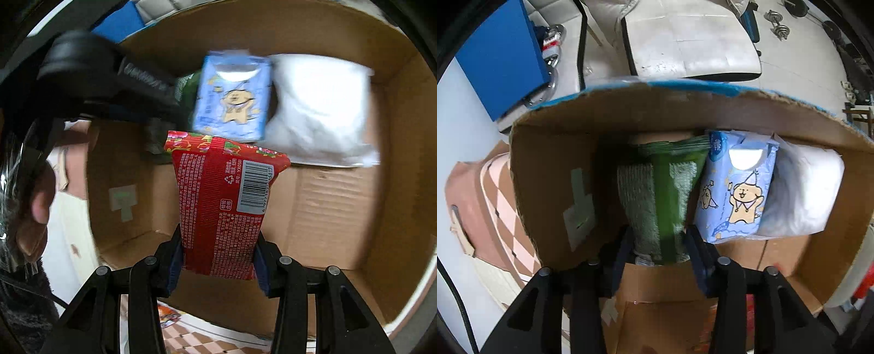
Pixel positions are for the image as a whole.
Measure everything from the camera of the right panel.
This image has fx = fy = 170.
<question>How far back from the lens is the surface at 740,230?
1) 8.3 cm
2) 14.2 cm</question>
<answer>2</answer>
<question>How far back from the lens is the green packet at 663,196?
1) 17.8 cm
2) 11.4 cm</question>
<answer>2</answer>
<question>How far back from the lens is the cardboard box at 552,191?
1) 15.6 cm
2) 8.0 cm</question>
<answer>2</answer>
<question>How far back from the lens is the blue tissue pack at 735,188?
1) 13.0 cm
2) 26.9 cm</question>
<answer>1</answer>
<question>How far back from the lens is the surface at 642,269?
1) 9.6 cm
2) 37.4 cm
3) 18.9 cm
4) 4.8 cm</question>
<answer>3</answer>
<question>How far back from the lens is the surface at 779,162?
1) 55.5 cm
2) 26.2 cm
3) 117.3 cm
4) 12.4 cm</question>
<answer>4</answer>
